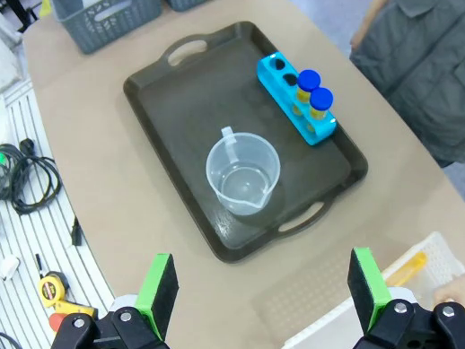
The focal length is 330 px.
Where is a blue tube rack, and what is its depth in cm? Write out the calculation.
Pixel: (278, 79)
Endpoints: (265, 57), (326, 137)
Span in the image = sqrt((326 - 265)**2 + (137 - 57)**2) = 101 px
Actual span ~ 17.4 cm
Distance from the camera = focal length * actual span / span in the image = 330 * 17.4 / 101 = 56.9 cm
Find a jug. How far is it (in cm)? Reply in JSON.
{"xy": [242, 163], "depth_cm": 50.5}
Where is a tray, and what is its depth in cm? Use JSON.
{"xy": [210, 91], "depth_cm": 58.4}
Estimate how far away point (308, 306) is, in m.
0.47
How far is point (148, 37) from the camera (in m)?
0.64
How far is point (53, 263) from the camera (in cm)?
60.1
